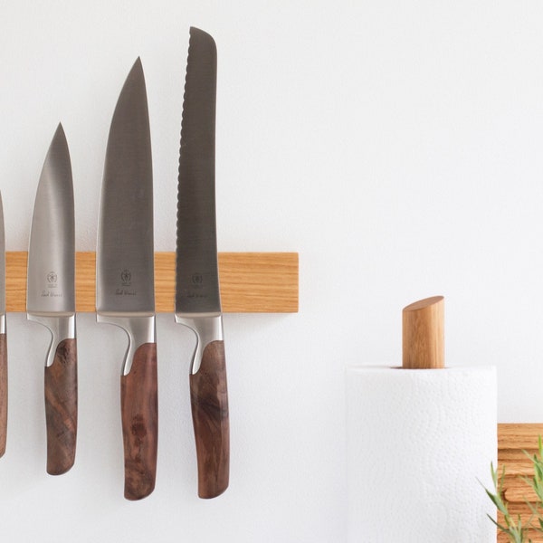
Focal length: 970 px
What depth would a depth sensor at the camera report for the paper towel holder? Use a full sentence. The distance between the lens and the paper towel holder is 710 millimeters.
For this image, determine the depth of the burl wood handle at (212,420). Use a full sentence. Looking through the camera, the burl wood handle at (212,420) is about 782 millimeters away.
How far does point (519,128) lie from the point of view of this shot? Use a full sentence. Point (519,128) sits 838 millimeters from the camera.
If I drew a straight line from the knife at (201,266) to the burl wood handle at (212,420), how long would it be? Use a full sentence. The 3D distance between the knife at (201,266) and the burl wood handle at (212,420) comes to 124 millimeters.
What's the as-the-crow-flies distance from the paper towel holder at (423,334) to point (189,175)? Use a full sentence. In the real scene, the paper towel holder at (423,334) and point (189,175) are separated by 234 millimeters, point to point.
